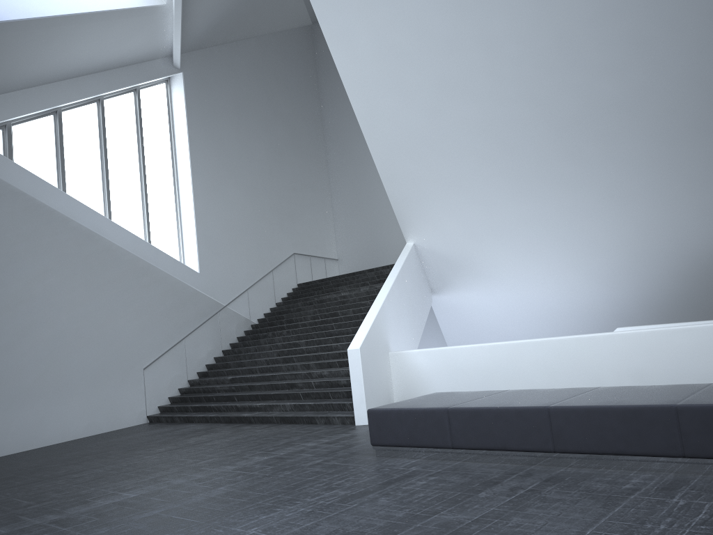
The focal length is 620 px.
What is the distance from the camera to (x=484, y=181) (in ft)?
41.7

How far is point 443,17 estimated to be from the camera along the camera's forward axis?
32.9 ft

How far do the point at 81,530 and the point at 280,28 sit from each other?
68.7ft

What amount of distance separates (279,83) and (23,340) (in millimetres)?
13995

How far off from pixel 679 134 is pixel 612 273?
4.10m

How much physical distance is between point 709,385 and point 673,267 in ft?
21.5

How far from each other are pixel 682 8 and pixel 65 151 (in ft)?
41.9

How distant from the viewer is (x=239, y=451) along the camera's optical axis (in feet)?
29.3

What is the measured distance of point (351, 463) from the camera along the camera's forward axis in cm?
713

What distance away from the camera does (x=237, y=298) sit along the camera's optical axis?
18.6 metres

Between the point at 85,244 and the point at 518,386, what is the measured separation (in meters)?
9.76

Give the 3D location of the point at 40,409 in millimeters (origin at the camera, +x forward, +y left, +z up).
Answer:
(12205, 6255, -2814)

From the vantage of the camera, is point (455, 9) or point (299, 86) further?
point (299, 86)

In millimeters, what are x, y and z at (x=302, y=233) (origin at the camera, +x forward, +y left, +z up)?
(22690, 1983, 1267)

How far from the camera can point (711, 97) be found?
8872 millimetres

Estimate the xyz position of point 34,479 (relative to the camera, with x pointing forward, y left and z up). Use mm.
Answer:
(8456, 4410, -2903)

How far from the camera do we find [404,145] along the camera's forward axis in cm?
1307

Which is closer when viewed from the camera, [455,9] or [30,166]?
[455,9]

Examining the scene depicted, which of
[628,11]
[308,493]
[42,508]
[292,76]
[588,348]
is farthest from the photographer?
[292,76]

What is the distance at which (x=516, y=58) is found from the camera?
996cm

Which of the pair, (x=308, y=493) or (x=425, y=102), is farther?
(x=425, y=102)

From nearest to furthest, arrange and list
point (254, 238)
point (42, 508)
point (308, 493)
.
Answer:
point (308, 493) < point (42, 508) < point (254, 238)

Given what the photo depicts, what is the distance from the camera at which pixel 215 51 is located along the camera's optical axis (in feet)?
63.8
